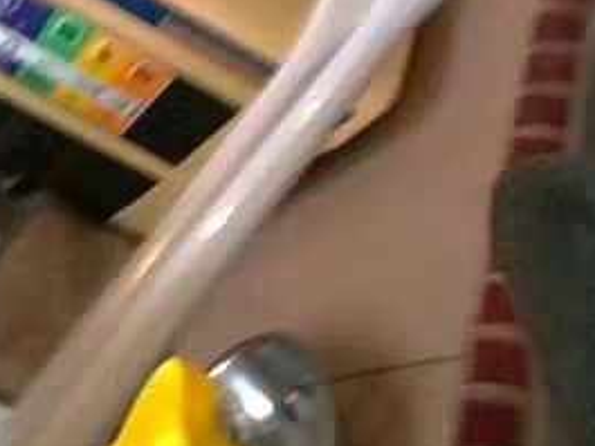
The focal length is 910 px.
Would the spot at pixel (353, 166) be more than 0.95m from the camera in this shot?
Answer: nope
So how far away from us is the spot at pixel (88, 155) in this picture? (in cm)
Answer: approximately 45.5cm
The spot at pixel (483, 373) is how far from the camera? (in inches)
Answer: approximately 11.4in
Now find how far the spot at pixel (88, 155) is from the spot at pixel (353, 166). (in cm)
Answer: approximately 13.6cm
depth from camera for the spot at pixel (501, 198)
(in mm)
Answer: approximately 106mm
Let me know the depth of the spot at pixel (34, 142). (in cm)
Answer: approximately 46.2cm
